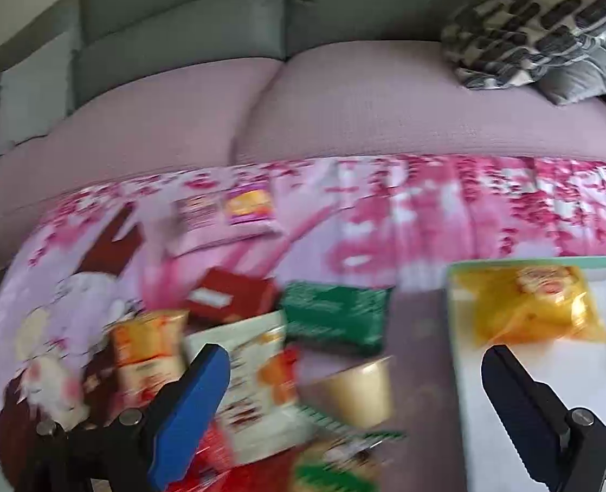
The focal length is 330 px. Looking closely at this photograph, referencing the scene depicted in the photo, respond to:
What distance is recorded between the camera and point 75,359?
232mm

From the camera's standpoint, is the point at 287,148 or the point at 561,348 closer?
the point at 561,348

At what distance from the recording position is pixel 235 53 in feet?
2.627

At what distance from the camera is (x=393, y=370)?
0.199 meters

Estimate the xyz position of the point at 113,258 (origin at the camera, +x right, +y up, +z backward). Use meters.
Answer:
(-0.195, -0.011, -0.302)

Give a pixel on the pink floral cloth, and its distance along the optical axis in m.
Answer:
(410, 203), 0.299 m

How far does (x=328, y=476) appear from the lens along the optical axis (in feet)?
0.465

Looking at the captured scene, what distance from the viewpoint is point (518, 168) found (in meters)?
0.321

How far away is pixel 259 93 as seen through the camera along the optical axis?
2.107 ft

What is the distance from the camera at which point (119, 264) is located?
294 mm

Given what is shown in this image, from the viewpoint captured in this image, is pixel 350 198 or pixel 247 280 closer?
pixel 247 280

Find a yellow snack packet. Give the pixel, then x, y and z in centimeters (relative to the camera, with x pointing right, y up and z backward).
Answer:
(530, 303), at (13.5, -3.4, -16.2)

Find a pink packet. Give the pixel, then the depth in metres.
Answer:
[227, 211], 0.284 metres

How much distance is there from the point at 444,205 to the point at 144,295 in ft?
0.934

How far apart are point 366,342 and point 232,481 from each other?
0.122 m

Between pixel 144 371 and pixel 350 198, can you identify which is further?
pixel 350 198

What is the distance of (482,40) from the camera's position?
418 millimetres

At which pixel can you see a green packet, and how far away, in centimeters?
(335, 315), 21.0 centimeters

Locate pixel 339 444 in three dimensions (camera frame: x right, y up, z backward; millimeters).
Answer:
(16, -104, -152)

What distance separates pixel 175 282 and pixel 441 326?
218mm

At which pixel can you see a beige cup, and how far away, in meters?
(358, 391), 0.169 meters

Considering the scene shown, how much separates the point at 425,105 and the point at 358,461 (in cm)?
44.0

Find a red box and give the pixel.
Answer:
(227, 299)
